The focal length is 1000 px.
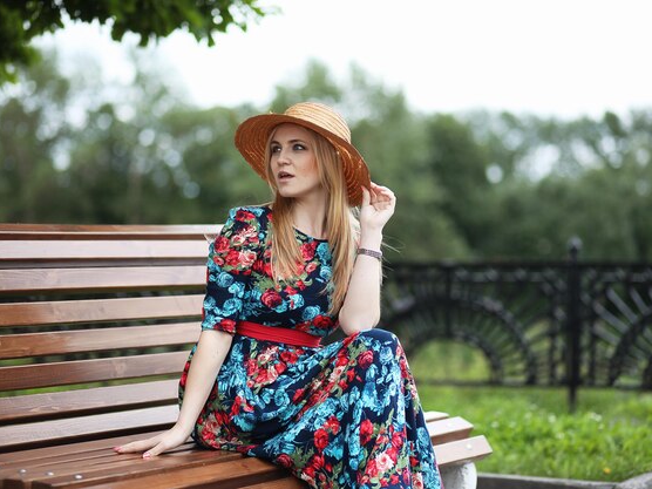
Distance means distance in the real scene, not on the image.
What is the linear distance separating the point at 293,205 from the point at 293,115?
0.32m

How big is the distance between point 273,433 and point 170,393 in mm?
803

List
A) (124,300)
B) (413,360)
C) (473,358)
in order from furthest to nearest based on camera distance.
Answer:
(473,358) > (413,360) > (124,300)

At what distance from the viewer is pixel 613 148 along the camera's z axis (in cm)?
3407

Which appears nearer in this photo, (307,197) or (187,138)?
(307,197)

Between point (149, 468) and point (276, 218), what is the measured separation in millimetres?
988

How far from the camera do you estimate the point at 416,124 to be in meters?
38.3

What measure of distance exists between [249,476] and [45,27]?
15.2ft

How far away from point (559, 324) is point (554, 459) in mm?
4024

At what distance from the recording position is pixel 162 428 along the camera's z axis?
3.57m

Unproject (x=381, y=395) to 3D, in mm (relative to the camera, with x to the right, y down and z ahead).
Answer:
(161, 438, 2891)

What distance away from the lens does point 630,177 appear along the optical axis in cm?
3096

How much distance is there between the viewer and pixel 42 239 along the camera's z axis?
348 cm

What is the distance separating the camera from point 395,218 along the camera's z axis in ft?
118

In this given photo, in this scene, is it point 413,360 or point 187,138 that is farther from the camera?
point 187,138

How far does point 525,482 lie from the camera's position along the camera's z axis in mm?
4454

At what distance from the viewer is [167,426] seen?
11.8ft

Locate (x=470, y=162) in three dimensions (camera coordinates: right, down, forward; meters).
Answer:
(5.82, -3.30, 40.16)

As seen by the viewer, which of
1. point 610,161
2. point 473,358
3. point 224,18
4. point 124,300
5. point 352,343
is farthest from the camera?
point 610,161

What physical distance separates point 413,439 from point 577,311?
5.94 metres

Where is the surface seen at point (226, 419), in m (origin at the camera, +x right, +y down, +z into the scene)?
(-0.31, 0.54, 3.11)

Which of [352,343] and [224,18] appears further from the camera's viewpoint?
[224,18]

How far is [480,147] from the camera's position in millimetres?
40414
